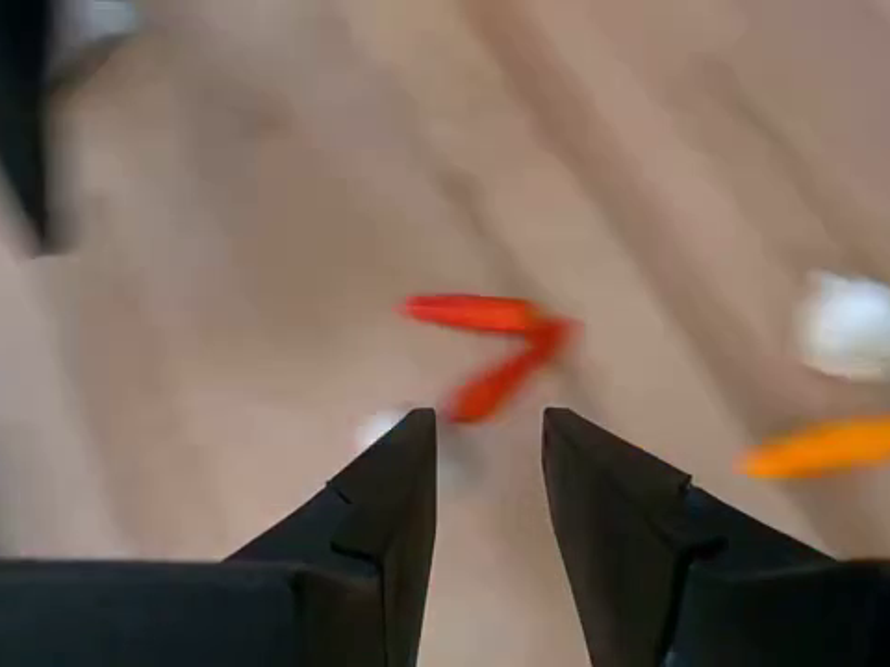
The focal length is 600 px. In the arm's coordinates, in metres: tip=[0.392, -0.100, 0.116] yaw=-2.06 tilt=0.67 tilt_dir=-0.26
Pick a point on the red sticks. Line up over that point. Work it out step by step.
Red sticks: pixel (473, 312)
Going straight down, the gripper lands at: (525, 484)
Error right in the picture ≈ -0.015 m
Error up in the picture ≈ 0.062 m
Picture right, in the arm's axes = (cos(yaw), sin(yaw)) = (cos(-2.06), sin(-2.06)) = (-0.470, -0.883)
Picture up, in the arm's axes = (-sin(yaw), cos(yaw)) = (0.883, -0.470)
Move = error right × picture right + error up × picture up = -0.015 × (-0.470, -0.883) + 0.062 × (0.883, -0.470) = (0.062, -0.016) m
Target = tip + move = (0.392, -0.100) + (0.062, -0.016) = (0.454, -0.116) m
Length of the move = √(0.062² + (-0.016)²) = 0.064 m
Lined up before moving (within 0.02 m)? 0.064 ≥ 0.02, so no
